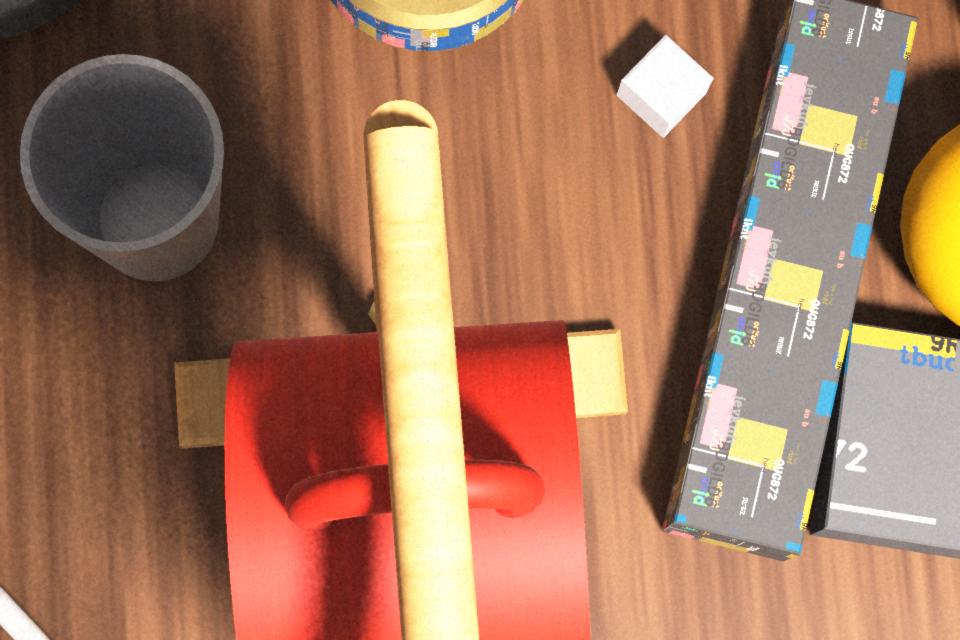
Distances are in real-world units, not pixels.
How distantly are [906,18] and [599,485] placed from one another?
0.657ft

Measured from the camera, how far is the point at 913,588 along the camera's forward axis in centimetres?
80.0

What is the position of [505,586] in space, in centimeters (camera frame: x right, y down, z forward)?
(0.6, 5.8, 48.5)

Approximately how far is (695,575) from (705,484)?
47 mm

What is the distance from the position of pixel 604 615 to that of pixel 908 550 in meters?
0.112

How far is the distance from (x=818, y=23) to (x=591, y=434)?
168 millimetres

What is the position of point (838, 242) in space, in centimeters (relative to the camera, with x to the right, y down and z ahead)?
(12.6, -2.7, 78.4)

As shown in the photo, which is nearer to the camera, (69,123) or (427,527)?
(427,527)

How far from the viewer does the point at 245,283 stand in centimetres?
81.1

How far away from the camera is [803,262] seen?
782 millimetres

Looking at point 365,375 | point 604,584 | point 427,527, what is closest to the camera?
point 427,527

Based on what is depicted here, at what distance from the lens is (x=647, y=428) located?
2.648ft

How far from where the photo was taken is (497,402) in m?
0.493

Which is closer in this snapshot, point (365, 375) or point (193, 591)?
point (365, 375)

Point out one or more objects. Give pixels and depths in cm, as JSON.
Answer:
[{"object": "box", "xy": [790, 278], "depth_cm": 78.1}, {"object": "mug", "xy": [339, 425], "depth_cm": 49.1}]

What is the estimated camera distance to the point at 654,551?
31.47 inches

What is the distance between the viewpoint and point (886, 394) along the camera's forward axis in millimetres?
782

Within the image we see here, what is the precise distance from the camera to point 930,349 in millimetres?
785
